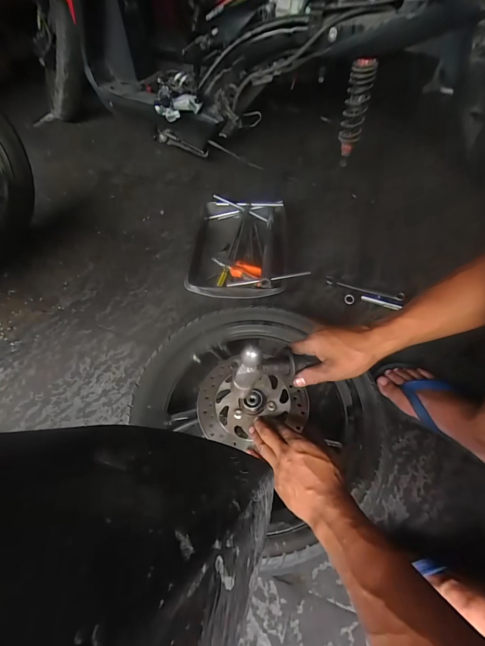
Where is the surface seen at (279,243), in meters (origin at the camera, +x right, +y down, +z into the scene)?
(0.094, -0.200, 0.786)

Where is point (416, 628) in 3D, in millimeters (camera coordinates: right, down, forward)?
(130, 229, 234)

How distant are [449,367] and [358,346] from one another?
0.340m

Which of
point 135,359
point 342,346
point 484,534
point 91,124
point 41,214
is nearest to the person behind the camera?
point 342,346

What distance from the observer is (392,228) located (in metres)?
0.886

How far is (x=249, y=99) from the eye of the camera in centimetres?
97.8

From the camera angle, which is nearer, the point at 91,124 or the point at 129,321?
the point at 129,321

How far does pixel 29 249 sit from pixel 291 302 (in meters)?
0.717

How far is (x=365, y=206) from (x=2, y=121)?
0.959 meters

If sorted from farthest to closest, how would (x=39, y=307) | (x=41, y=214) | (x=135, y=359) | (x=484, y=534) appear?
(x=41, y=214), (x=39, y=307), (x=135, y=359), (x=484, y=534)

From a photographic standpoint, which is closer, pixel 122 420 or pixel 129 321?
pixel 122 420

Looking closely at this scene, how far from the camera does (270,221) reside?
2.875ft

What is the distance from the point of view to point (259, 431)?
466 millimetres

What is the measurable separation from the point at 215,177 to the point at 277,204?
0.284 metres

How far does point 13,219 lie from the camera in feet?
2.726

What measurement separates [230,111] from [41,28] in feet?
2.848

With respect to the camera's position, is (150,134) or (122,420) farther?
(150,134)

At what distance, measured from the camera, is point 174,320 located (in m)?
0.733

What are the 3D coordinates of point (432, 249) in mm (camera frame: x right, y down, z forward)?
(522, -202, 857)

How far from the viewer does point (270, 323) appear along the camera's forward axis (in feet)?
2.113

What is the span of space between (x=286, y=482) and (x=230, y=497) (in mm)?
352

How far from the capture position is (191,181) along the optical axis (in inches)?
39.89

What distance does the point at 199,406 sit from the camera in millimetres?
524
